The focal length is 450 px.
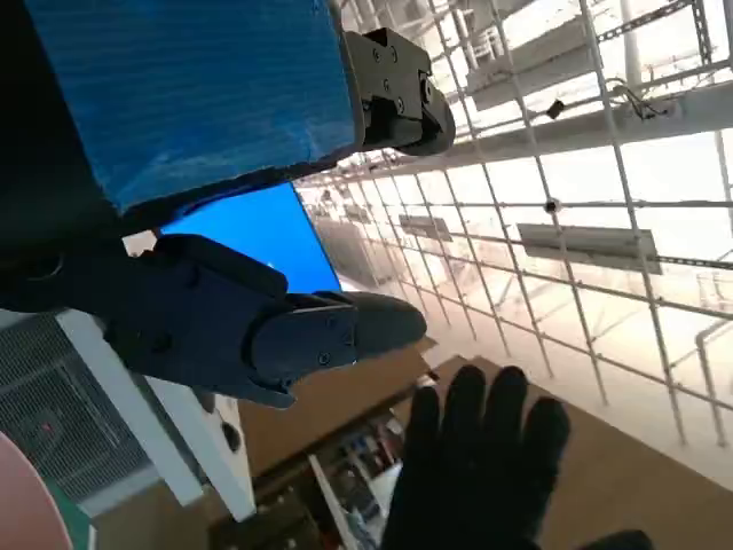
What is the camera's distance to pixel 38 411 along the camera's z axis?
3.709 ft

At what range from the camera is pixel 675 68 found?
2235 mm

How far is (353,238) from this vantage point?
6158 mm

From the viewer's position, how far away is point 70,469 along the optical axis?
3.727 feet

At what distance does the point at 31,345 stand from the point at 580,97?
9.967 ft

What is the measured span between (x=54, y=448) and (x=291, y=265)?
2.505ft

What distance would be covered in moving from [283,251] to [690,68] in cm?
224.7

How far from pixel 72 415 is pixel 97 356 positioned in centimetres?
36.3

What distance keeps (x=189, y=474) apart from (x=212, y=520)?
2.131m

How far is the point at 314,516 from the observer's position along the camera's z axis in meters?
2.814

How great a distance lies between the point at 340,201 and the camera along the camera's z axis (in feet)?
20.286

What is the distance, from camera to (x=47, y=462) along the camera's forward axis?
3.690 ft

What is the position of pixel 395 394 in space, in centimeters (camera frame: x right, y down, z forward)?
(23.8, 91.0, 350.2)

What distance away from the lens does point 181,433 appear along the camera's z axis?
3.353 feet

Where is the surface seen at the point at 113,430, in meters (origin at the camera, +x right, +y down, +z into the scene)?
(-0.661, 0.400, 1.171)

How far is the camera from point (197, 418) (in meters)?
1.022

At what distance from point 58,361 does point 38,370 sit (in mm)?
51

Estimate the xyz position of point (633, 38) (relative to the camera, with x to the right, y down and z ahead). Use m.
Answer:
(1.423, -1.269, 2.354)
